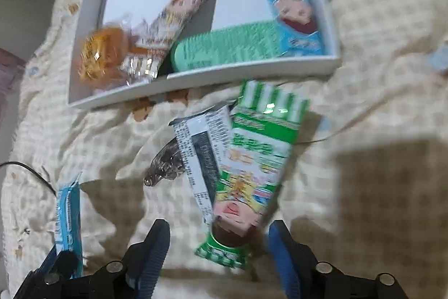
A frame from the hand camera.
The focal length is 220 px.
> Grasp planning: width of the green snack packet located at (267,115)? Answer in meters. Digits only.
0.038
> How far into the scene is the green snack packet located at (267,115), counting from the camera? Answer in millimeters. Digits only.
128
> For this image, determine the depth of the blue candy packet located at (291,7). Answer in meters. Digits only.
0.135
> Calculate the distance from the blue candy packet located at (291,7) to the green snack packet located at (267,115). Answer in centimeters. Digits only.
9.8
